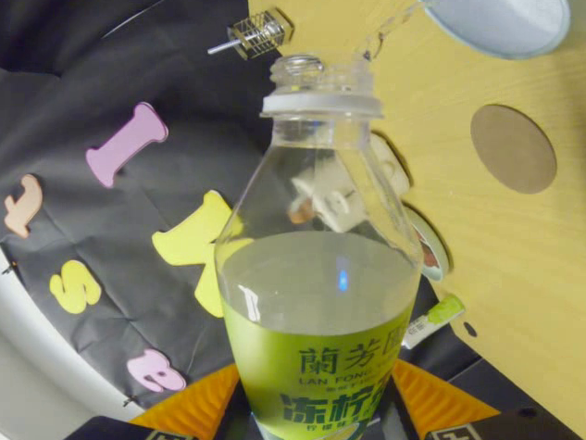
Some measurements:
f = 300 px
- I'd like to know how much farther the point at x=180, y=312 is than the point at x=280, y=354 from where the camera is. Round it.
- 77cm.
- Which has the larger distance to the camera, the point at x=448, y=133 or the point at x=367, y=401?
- The point at x=448, y=133 sits farther back.
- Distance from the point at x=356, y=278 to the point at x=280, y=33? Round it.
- I get 53cm.
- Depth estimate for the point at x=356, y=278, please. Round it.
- Depth: 7cm.
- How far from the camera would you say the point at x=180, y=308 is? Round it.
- It's 84cm away.
